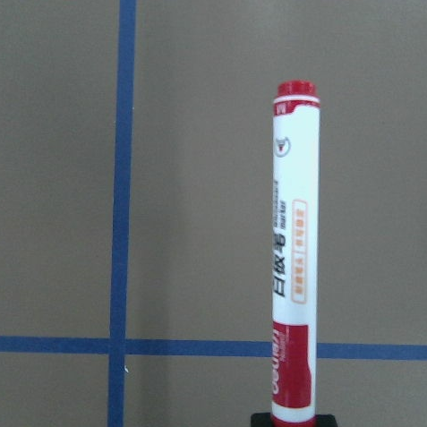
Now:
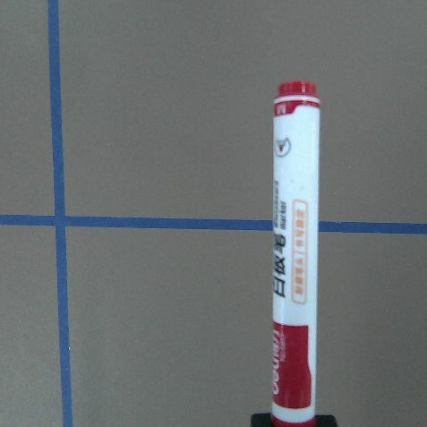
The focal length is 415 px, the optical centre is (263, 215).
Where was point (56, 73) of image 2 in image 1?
out of view
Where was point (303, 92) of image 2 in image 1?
moved
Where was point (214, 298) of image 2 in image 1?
out of view
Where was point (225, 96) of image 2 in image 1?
out of view
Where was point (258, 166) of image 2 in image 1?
out of view
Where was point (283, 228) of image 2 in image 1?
moved
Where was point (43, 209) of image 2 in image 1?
out of view
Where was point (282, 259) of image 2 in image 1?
moved
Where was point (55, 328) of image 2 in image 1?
out of view
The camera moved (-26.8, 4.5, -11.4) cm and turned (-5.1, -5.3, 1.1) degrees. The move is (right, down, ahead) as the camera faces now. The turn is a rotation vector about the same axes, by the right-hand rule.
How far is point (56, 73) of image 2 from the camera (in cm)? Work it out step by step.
Same point in image 1: out of view, so can't triangulate
Estimated depth ≈ 38.4 cm
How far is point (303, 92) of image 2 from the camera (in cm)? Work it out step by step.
Same point in image 1: it moved, so can't triangulate
Estimated depth ≈ 12.1 cm
